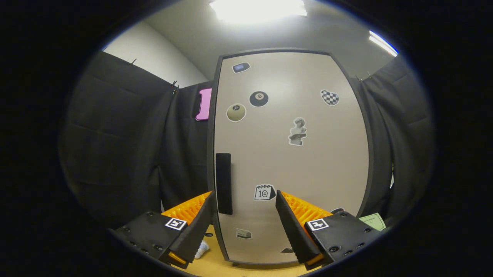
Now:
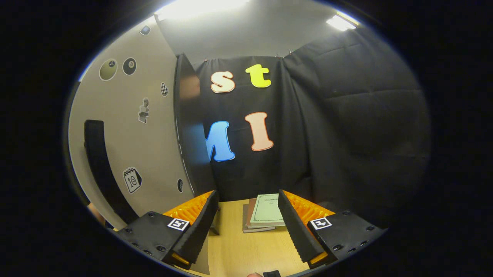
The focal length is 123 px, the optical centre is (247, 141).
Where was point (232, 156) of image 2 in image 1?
hidden
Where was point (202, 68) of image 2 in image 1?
hidden
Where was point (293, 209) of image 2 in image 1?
on the gripper
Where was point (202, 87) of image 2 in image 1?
hidden
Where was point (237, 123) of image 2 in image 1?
hidden
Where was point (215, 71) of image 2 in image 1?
hidden
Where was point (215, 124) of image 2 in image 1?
hidden
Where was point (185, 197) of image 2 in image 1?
hidden
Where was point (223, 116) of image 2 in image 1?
hidden
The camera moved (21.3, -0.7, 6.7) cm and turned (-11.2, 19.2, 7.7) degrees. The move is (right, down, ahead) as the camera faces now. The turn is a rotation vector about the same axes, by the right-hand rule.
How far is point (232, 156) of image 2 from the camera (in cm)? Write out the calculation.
Same point in image 1: hidden, so can't triangulate
Depth ≈ 84.5 cm
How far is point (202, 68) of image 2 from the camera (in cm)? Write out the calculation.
Same point in image 1: hidden, so can't triangulate
Depth ≈ 83.7 cm
